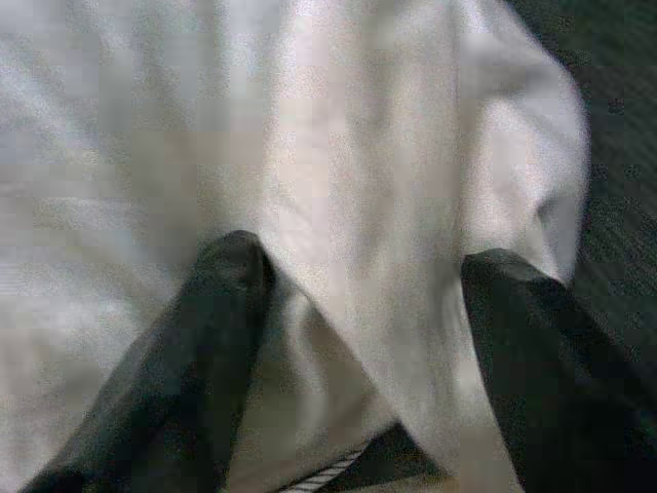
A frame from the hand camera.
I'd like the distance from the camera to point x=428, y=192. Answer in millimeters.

Somewhere near 91 millimeters.

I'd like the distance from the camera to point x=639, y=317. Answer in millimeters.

Somewhere near 104 millimeters.

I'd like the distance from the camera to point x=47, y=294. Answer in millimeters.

Somewhere near 71 millimeters.

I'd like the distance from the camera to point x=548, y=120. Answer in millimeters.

Somewhere near 100 millimeters.

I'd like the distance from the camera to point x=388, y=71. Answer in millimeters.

Somewhere near 85 millimeters.

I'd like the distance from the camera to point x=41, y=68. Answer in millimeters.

Somewhere near 70 millimeters.

